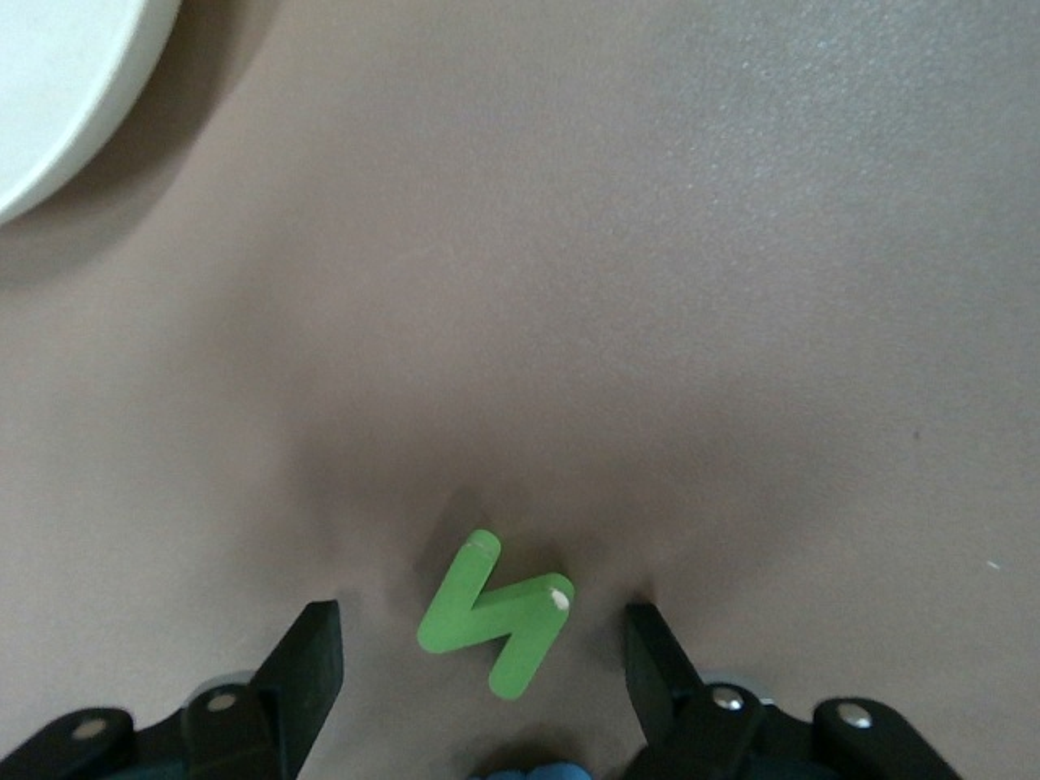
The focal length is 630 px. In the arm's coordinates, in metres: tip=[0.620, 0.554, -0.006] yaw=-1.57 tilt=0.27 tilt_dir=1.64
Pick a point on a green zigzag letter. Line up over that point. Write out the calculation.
Green zigzag letter: at (491, 611)
Where the gripper would land: (482, 621)
Offset right in the picture ≈ 0.007 m
Offset up in the picture ≈ 0.011 m
Picture right, in the arm's axes = (cos(yaw), sin(yaw)) = (cos(-1.57), sin(-1.57)) = (0.001, -1.000)
Picture up, in the arm's axes = (-sin(yaw), cos(yaw)) = (1.000, 0.001)
Move = offset right × picture right + offset up × picture up = 0.007 × (0.001, -1.000) + 0.011 × (1.000, 0.001) = (0.011, -0.007) m
New position = tip + move = (0.620, 0.554) + (0.011, -0.007) = (0.631, 0.547) m
Length of the move = √(0.011² + (-0.007)²) = 0.013 m
Lined up before moving (within 0.02 m)? 0.013 < 0.02, so yes
